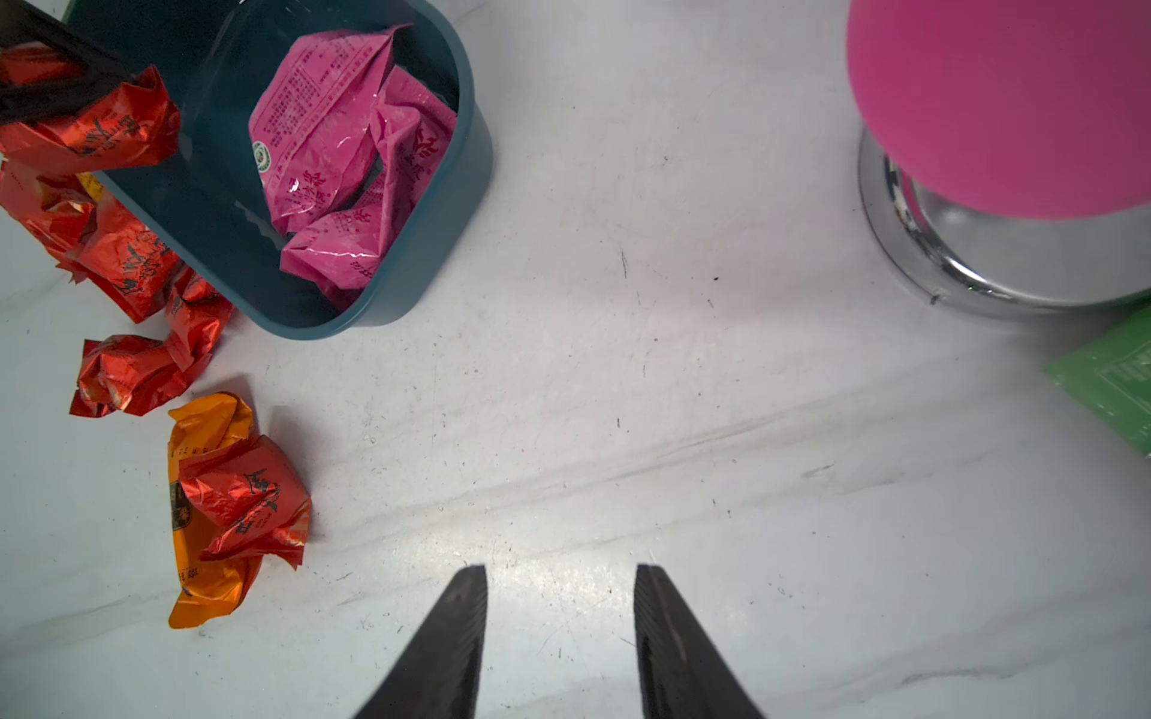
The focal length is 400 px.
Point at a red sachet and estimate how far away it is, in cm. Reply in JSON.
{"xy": [241, 485], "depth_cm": 22.8}
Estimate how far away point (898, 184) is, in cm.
19.7
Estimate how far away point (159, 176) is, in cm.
25.2
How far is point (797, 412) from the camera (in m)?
0.21
